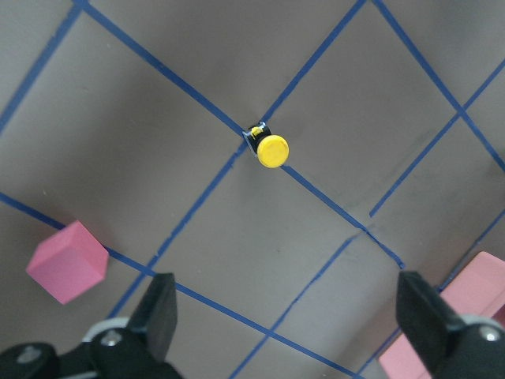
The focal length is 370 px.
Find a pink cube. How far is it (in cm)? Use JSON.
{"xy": [67, 264], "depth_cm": 42.8}
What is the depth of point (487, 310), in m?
0.627
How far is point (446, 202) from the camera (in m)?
0.630
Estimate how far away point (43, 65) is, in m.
0.400
